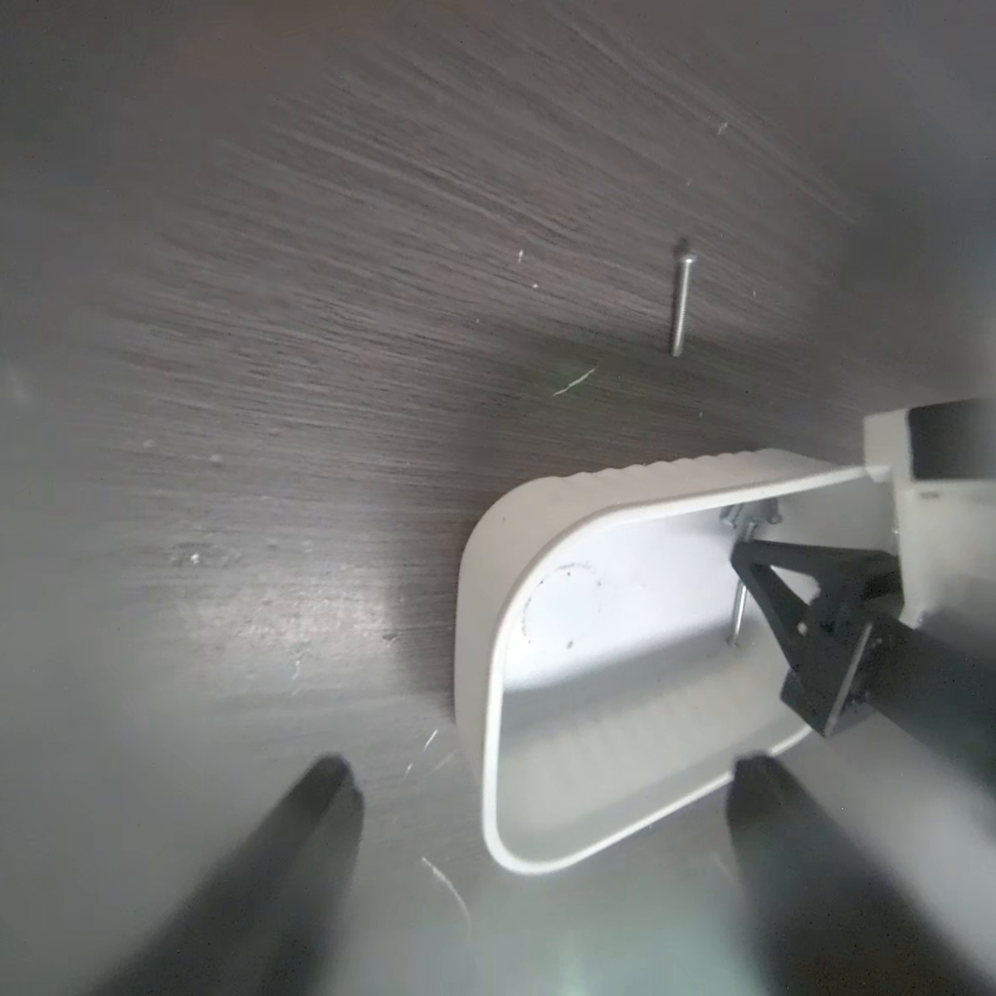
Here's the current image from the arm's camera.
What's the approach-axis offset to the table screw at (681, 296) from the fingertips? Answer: About 0.203 m.
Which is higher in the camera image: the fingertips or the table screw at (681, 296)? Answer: The table screw at (681, 296).
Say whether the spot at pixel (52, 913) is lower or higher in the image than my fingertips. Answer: Lower.
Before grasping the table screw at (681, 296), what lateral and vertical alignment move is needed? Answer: Right 0.071 m, up 0.045 m.
